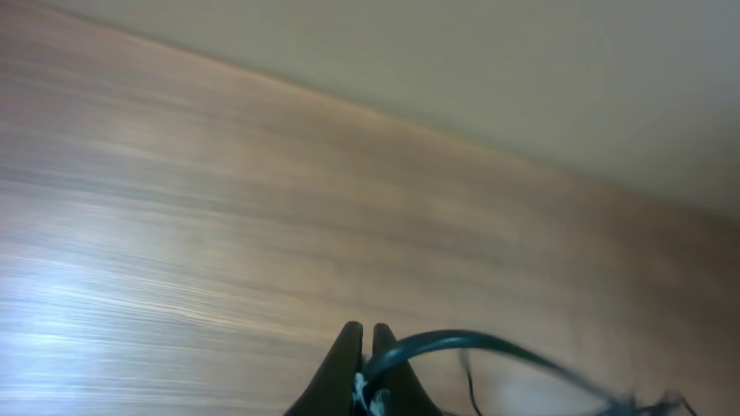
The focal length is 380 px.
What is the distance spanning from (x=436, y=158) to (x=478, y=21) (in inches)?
8.38

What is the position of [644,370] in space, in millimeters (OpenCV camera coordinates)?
(412, 243, 558)

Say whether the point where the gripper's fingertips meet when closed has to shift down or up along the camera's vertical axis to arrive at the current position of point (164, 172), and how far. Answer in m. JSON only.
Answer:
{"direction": "up", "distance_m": 0.079}

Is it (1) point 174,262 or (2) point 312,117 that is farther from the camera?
(2) point 312,117

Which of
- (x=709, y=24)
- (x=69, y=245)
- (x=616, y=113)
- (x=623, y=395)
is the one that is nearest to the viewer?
(x=69, y=245)

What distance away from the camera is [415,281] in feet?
1.66

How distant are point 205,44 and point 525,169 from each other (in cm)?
57.1

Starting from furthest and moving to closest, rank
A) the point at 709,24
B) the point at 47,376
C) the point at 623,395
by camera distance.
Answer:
the point at 623,395
the point at 709,24
the point at 47,376

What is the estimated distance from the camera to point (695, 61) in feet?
1.68

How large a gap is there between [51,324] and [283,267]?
0.23 metres

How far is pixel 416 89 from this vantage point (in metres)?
0.60

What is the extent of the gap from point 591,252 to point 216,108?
64.4cm

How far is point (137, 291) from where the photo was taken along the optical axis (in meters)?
0.39

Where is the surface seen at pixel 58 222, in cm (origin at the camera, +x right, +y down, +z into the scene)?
(-33.5, 1.4, 39.7)

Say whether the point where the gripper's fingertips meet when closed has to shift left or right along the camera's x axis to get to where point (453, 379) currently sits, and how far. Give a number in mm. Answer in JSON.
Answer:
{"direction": "right", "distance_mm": 103}

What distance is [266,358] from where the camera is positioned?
402 millimetres

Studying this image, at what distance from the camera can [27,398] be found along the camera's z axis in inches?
12.87

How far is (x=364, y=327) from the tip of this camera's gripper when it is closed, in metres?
0.37

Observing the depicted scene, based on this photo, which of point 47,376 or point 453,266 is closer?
point 47,376

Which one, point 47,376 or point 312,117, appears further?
point 312,117

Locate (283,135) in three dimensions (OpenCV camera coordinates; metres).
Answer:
(-0.126, -0.106, 0.544)

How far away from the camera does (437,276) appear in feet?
1.70

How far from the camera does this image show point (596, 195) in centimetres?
71.3

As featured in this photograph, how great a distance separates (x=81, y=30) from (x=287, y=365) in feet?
1.75

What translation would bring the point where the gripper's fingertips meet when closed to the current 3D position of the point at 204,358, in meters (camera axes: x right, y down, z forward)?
(-0.171, 0.121, 0.288)

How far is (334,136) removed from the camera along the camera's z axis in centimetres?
57.4

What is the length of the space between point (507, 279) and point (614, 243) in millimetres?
266
